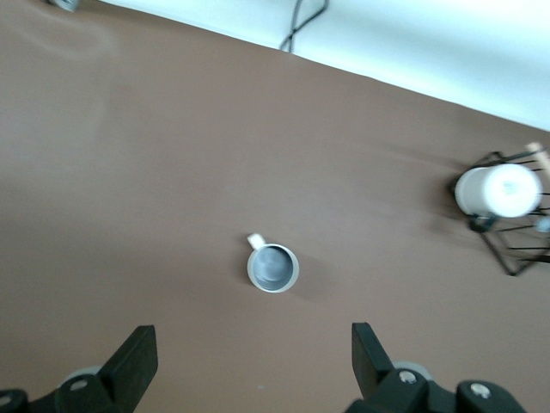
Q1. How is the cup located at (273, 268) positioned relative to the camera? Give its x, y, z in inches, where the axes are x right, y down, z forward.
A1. -0.3, 4.7, 25.6

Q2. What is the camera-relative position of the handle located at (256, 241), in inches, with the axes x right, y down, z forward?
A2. -1.6, 2.6, 25.8

